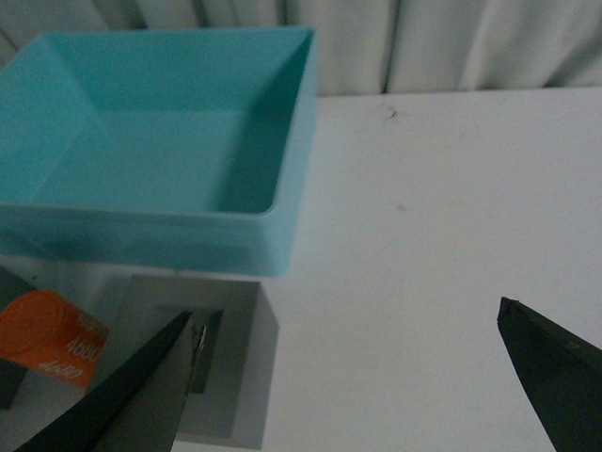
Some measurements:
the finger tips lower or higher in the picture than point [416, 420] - Higher.
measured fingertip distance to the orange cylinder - 217 millimetres.
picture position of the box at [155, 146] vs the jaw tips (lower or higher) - Higher.
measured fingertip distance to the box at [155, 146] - 403 millimetres.
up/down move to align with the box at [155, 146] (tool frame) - Down 65 millimetres.
